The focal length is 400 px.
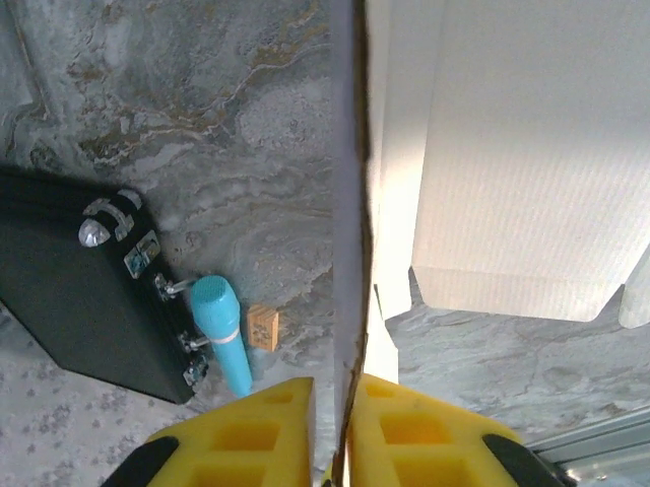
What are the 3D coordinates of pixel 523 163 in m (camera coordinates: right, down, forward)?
(0.110, -0.045, 0.221)

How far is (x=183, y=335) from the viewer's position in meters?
0.441

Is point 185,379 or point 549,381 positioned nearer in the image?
point 549,381

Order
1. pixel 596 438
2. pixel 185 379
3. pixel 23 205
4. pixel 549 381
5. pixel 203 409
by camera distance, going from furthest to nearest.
pixel 203 409, pixel 185 379, pixel 596 438, pixel 549 381, pixel 23 205

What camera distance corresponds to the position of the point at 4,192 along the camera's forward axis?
1.104 ft

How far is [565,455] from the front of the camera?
1.432 feet

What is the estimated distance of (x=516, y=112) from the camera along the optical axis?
0.670 feet

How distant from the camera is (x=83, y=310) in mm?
388

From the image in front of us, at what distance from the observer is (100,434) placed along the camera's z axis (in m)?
0.645

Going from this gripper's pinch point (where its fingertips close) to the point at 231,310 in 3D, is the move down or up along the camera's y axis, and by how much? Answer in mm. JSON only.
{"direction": "down", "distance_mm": 29}

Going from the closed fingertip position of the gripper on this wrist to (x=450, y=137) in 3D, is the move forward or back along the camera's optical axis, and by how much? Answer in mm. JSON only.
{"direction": "forward", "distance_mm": 127}

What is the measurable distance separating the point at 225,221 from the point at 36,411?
0.557m

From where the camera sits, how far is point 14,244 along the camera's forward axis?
1.112 feet

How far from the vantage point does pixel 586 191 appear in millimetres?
223

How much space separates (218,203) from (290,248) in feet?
0.232

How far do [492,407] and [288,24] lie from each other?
40.4 centimetres

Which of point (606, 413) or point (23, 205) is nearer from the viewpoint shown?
point (23, 205)

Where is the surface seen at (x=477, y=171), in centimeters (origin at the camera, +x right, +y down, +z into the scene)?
(8.8, -4.2, 22.9)

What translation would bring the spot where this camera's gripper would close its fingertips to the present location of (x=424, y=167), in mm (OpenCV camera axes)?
(57, -81, 142)

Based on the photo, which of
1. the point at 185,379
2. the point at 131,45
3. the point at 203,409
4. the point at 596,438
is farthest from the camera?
the point at 203,409

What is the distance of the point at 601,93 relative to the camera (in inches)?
7.53

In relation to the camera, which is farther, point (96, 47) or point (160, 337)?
point (160, 337)

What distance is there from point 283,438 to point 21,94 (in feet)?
1.225

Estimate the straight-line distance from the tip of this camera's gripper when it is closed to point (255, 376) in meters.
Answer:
0.467

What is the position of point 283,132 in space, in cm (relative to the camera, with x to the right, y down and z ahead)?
(-2.9, -7.5, 26.6)

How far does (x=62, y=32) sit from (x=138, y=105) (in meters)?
0.062

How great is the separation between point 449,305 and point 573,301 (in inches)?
3.41
